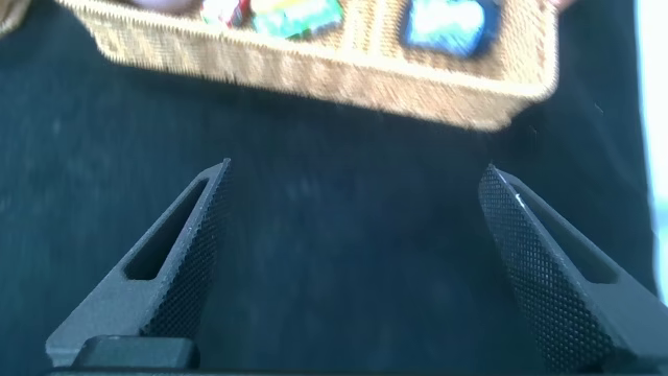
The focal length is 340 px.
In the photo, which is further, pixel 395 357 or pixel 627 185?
pixel 627 185

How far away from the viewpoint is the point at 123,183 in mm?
281

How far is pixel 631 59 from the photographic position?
0.366m

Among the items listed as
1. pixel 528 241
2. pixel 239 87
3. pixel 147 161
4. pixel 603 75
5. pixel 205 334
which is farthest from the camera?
pixel 603 75

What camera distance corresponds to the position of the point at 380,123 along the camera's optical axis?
0.318 metres

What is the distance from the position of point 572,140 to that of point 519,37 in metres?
0.114

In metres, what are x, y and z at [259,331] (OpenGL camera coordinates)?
(-0.056, -0.108, -0.262)

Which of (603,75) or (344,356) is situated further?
(603,75)

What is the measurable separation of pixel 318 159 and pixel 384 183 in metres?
0.062

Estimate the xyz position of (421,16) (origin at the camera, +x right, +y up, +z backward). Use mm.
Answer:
(79, 155, -299)

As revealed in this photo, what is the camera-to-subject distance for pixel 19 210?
10.54 inches

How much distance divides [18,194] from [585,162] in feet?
1.652

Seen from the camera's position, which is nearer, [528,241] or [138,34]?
[528,241]

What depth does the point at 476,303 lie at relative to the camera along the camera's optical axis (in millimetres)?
280

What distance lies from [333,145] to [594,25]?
13.03 inches

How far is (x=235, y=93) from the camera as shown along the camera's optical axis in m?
0.312

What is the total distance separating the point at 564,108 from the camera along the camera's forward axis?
341mm

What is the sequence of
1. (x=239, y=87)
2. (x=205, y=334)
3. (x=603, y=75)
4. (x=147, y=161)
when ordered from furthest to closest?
(x=603, y=75) → (x=239, y=87) → (x=147, y=161) → (x=205, y=334)

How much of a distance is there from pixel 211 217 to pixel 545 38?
0.322m

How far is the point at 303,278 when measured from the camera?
275 mm

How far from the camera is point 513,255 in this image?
10.4 cm

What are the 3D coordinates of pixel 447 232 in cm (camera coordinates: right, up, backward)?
(10.1, -3.5, -29.5)

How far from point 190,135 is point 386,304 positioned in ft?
0.726
